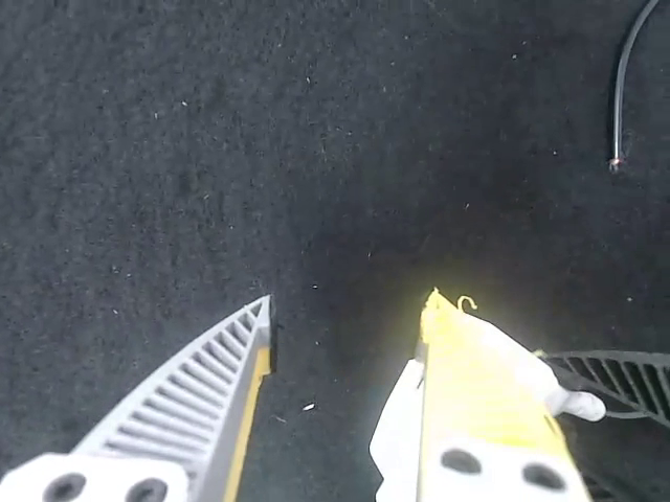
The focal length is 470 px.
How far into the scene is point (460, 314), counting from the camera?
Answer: 11.4cm.
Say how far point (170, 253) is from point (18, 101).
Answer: Roughly 7.1cm in a straight line.
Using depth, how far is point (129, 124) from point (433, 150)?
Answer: They're about 10.4cm apart.
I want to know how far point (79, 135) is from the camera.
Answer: Looks like 15.8cm.
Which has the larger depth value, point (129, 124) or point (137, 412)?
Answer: I think point (129, 124).
